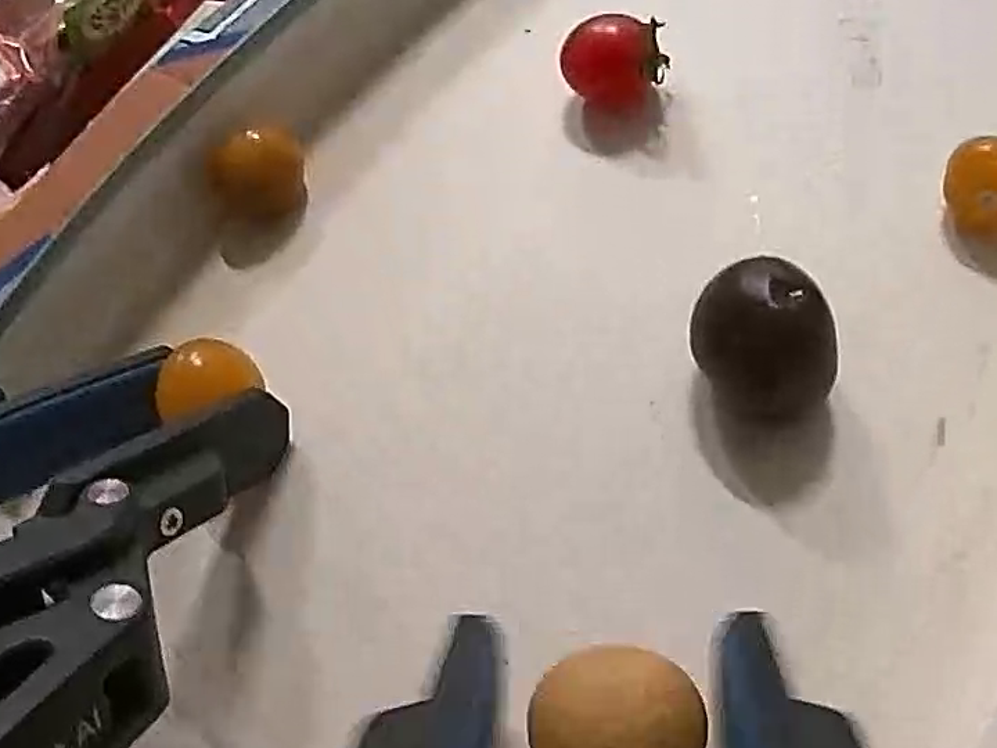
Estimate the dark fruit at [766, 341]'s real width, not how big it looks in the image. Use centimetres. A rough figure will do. 2 centimetres
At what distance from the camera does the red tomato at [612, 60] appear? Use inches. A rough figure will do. 7 inches
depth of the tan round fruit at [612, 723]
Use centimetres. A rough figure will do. 10 centimetres
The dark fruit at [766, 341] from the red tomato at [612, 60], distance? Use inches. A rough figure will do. 3 inches
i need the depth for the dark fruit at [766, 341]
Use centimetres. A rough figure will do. 13 centimetres
